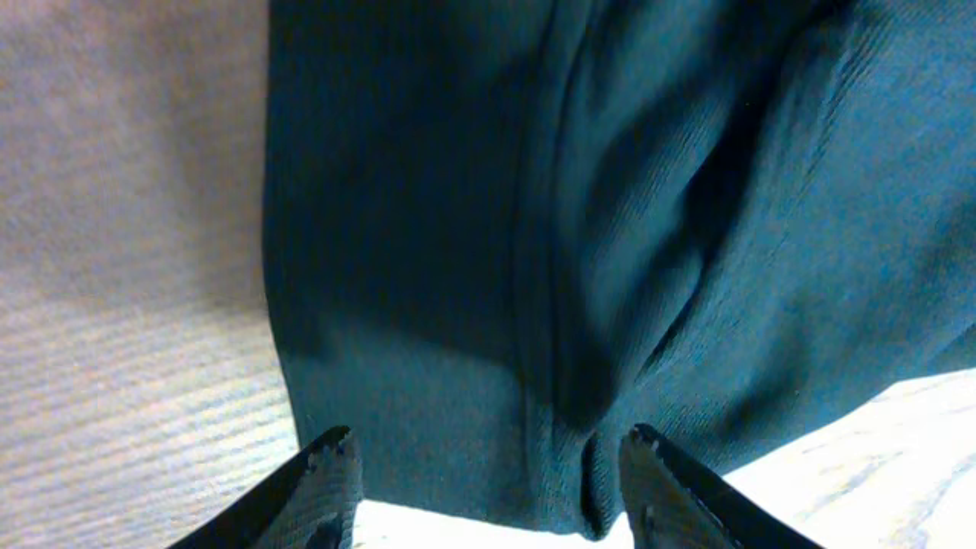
| end effector tip to the black fabric @ [621, 200] distance | 2.7 in |
